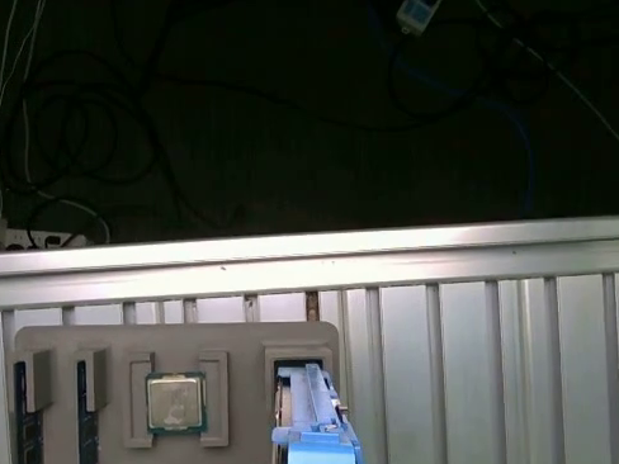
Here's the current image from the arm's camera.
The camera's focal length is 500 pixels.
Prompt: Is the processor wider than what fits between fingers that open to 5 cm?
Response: No.

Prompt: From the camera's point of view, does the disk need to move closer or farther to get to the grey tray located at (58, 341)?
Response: farther

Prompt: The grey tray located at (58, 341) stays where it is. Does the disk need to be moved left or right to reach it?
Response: left

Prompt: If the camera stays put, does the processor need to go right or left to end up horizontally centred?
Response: right

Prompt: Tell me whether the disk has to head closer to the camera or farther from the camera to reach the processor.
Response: farther

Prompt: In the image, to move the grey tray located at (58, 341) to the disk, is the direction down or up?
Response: down

